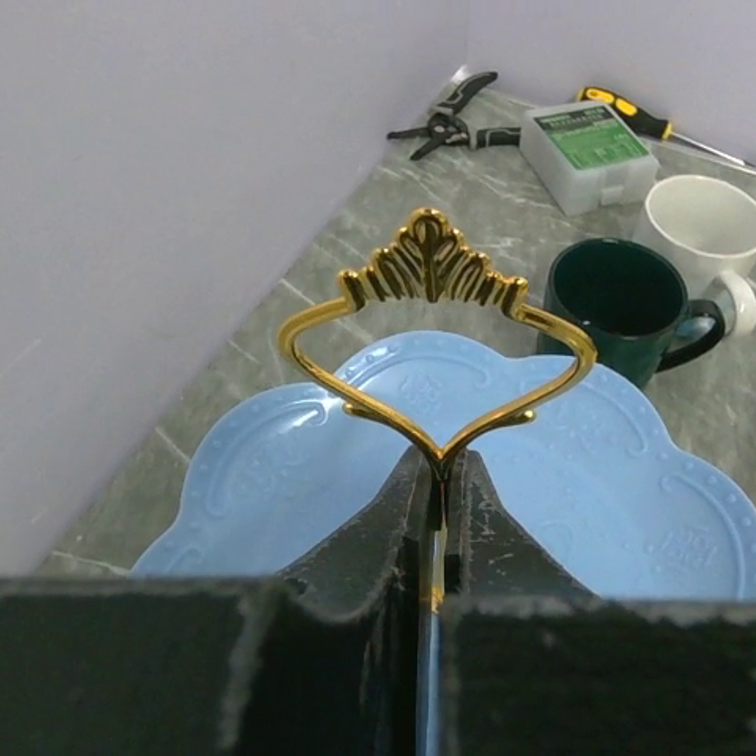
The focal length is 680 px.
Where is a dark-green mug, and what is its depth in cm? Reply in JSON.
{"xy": [613, 292], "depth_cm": 47.4}
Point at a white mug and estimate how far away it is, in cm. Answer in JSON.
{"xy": [701, 224], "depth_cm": 50.9}
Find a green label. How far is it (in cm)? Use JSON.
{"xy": [596, 142], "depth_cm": 59.6}
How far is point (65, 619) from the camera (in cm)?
3.3
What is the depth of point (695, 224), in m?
0.51
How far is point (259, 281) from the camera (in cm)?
50.6
